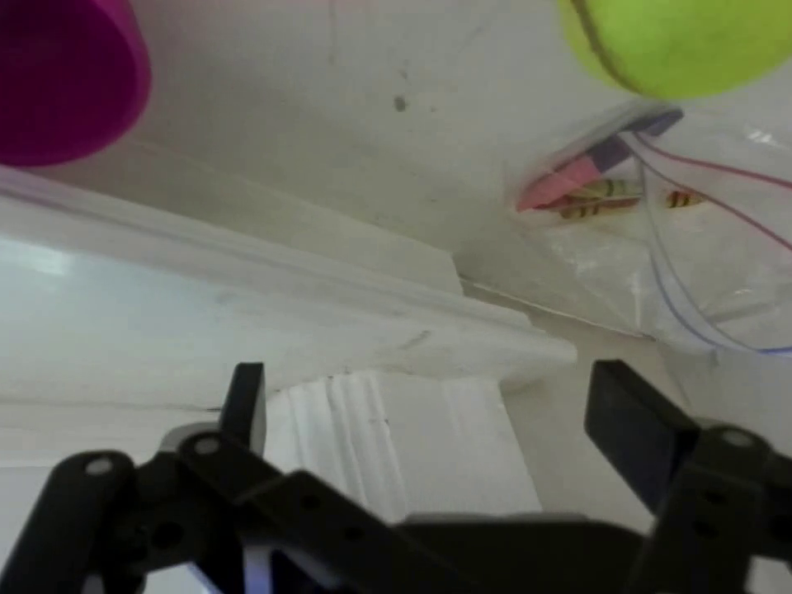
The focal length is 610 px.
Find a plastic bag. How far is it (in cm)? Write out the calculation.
Location: (703, 248)
Endpoints: (669, 341), (691, 112)
Size in pixels = √((691 − 669)² + (341 − 112)²) = 230 px
Real size ≈ 9.4 cm
Distance from the camera = focal length × real size / size in pixels = 610 × 9.4 / 230 = 24.9 cm
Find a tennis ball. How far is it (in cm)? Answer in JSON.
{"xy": [670, 48], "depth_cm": 13.6}
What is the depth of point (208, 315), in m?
0.17
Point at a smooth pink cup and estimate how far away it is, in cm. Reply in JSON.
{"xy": [10, 79], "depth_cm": 15.0}
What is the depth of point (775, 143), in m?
0.22
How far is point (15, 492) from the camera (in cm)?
18.2
